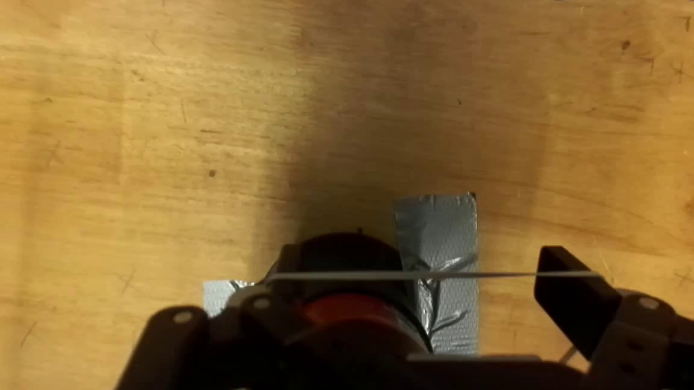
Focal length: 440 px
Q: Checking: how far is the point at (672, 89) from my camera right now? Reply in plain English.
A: Along the camera's viewing axis, the point at (672, 89) is 0.254 m out.
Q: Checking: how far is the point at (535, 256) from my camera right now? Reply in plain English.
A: Along the camera's viewing axis, the point at (535, 256) is 0.262 m out.
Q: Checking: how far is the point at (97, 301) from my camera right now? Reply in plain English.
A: Along the camera's viewing axis, the point at (97, 301) is 0.254 m out.
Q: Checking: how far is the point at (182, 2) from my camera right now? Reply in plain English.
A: Along the camera's viewing axis, the point at (182, 2) is 0.239 m out.
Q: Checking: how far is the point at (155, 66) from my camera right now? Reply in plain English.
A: Along the camera's viewing axis, the point at (155, 66) is 0.242 m out.
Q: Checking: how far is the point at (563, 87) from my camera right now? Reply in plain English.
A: Along the camera's viewing axis, the point at (563, 87) is 0.252 m out.
